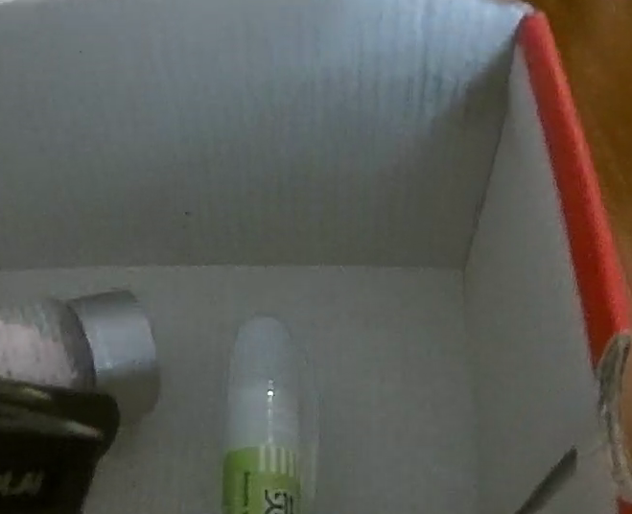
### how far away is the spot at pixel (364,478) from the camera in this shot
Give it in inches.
7.9 inches

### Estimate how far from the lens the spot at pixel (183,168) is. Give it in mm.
211 millimeters

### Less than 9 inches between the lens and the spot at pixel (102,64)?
Yes

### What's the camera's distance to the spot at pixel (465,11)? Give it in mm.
167 millimeters

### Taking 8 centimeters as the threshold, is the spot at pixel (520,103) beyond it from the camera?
Yes

